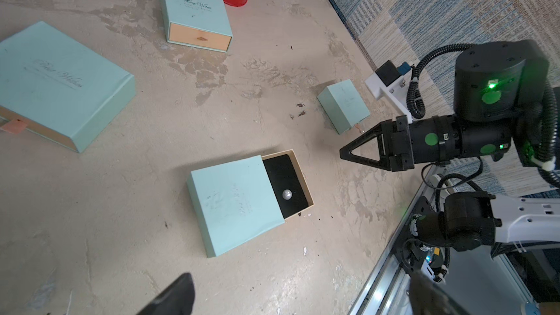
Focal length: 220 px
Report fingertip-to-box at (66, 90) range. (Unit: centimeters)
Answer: 26.4 centimetres.
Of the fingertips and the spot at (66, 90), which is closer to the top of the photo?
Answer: The spot at (66, 90).
